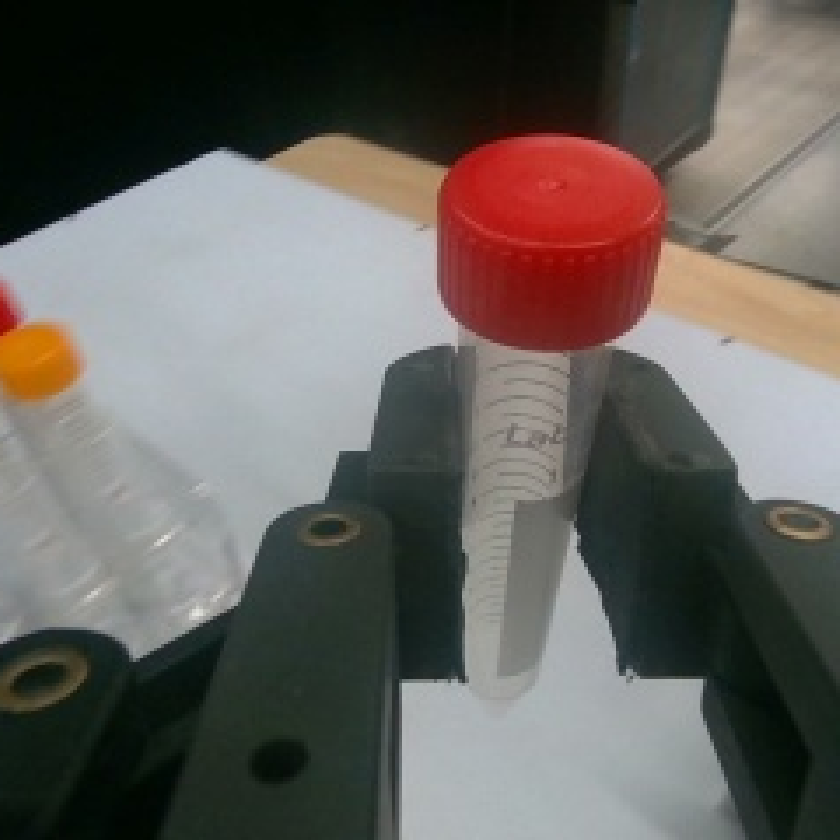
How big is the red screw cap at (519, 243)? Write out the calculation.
Real size ≈ 1.7 cm
Edges: (439, 243), (659, 243)
Size in pixels = 659 − 439 = 220 px
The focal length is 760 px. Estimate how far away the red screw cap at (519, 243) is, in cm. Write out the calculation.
Depth = focal length × real size ÷ size in pixels = 760 × 1.7 ÷ 220 = 5.9 cm
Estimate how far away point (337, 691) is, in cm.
5.3
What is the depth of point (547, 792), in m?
0.228
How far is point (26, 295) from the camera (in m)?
0.430
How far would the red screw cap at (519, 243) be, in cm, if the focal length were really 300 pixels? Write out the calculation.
Depth = focal length × real size ÷ size in pixels = 300 × 1.7 ÷ 220 = 2.3 cm
